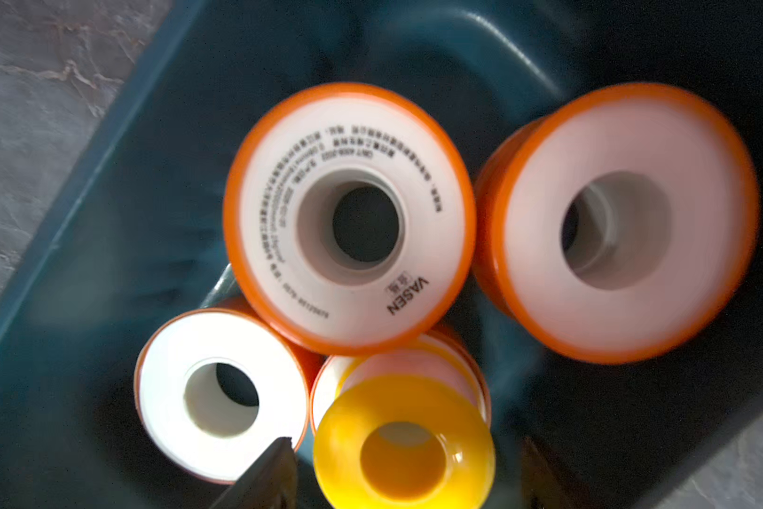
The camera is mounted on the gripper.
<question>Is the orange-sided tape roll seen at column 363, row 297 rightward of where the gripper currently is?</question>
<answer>no</answer>
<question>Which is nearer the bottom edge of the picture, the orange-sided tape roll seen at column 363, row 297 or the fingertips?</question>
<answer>the fingertips</answer>
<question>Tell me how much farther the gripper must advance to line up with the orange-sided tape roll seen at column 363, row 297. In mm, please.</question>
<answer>17</answer>
